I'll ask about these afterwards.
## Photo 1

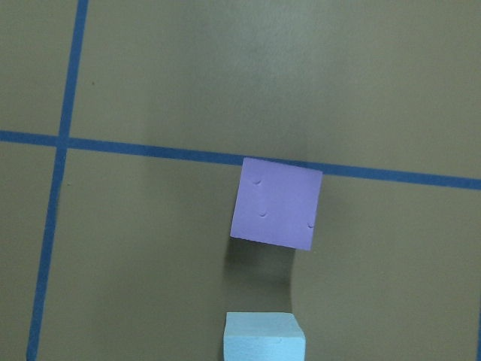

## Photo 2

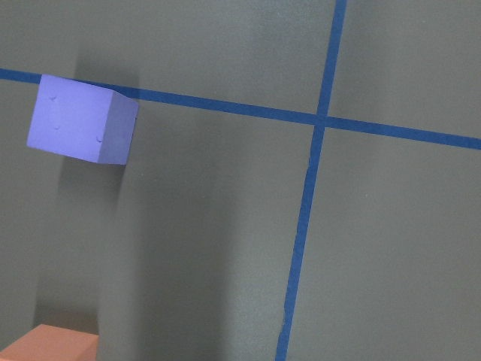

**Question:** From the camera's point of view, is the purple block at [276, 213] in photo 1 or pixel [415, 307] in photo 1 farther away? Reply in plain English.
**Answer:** Pixel [415, 307] in photo 1 is more distant.

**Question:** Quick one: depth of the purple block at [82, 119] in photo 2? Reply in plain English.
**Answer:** 10.8 in from the camera.

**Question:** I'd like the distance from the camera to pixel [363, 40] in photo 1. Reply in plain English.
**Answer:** Roughly 13.0 in from the viewpoint.

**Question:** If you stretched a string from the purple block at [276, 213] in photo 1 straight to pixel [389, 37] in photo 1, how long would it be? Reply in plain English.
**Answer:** Straight line: 8.3 in.

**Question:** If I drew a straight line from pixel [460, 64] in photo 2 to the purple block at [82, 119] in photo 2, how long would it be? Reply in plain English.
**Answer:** Around 13.2 in, point to point.

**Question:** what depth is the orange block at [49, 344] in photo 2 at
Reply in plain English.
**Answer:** Estimated at 12.2 in.

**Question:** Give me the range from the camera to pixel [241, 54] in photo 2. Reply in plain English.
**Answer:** Its depth is about 12.9 in.

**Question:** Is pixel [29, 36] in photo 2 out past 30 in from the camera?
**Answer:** No.

